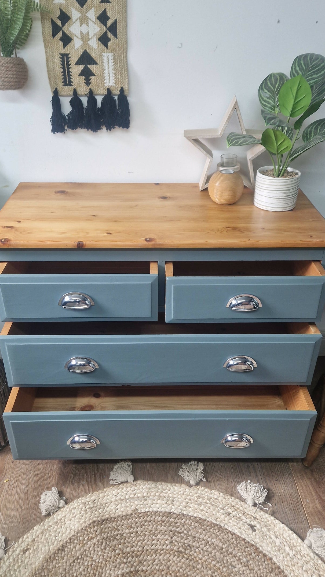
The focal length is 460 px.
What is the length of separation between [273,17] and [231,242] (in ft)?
2.29

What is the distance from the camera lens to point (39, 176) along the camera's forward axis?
5.00 feet

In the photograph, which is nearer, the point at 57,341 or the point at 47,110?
the point at 57,341

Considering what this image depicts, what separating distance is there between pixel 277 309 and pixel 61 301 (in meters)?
0.57

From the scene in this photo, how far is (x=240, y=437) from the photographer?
127 centimetres

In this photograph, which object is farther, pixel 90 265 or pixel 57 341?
pixel 90 265

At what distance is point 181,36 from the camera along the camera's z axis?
1.32 m

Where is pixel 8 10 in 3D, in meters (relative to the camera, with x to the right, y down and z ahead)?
(-0.42, -0.75, 1.24)

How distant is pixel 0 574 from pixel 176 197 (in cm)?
114

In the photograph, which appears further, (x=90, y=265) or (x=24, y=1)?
(x=90, y=265)

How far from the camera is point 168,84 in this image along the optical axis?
1.38 meters

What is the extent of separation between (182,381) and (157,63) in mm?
936

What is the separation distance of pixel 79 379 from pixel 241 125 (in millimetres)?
869

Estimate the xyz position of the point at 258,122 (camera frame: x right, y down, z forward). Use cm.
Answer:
(30, -52, 144)

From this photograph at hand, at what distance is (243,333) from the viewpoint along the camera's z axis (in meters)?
1.48

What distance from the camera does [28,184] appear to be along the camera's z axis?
1.51 meters

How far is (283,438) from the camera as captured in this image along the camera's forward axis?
127 cm

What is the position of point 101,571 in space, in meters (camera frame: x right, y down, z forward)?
(-0.16, 0.73, 1.18)

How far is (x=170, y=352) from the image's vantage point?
3.97 feet

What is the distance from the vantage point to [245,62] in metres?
1.36

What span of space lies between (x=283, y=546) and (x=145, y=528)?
38cm
